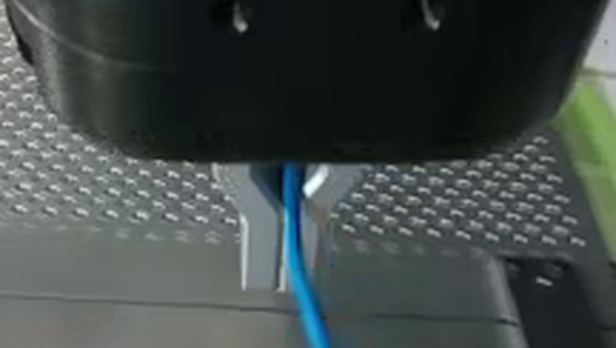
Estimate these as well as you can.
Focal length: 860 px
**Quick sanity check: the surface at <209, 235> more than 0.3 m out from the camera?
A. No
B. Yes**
B. Yes

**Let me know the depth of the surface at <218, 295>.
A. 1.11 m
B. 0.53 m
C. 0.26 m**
B. 0.53 m

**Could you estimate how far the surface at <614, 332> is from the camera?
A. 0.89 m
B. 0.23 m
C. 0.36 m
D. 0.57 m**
D. 0.57 m

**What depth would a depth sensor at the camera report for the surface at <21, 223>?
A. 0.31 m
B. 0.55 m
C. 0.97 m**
B. 0.55 m

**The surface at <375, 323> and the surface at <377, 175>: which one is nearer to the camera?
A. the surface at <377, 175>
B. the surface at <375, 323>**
B. the surface at <375, 323>

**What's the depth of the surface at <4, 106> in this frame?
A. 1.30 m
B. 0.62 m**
B. 0.62 m

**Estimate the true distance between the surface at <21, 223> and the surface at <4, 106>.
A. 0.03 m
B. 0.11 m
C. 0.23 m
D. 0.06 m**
B. 0.11 m

